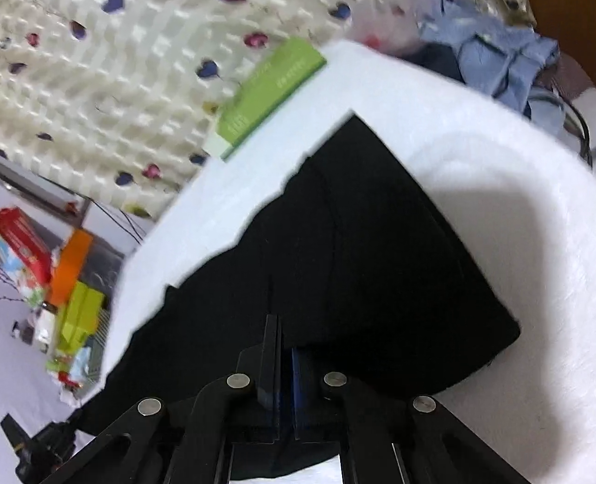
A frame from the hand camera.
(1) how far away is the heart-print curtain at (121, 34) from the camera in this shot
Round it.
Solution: 38 cm
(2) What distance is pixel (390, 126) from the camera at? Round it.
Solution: 21 cm
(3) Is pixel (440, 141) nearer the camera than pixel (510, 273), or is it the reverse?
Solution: pixel (510, 273)
